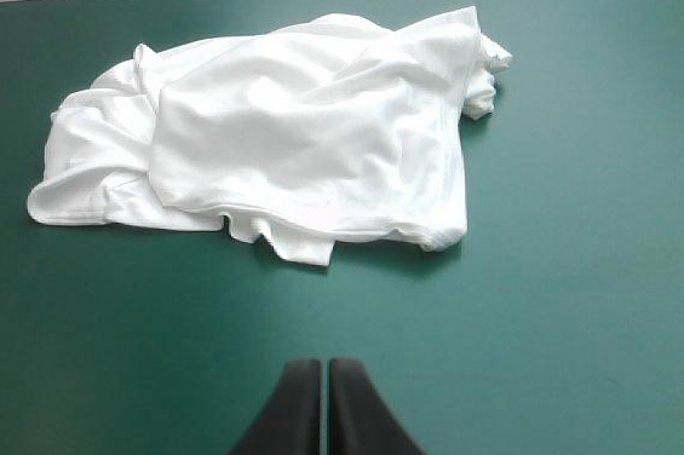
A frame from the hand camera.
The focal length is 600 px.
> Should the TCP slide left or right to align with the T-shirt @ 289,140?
left
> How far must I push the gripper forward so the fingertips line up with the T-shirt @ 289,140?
around 11.5 inches
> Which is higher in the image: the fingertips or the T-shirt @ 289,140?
the T-shirt @ 289,140
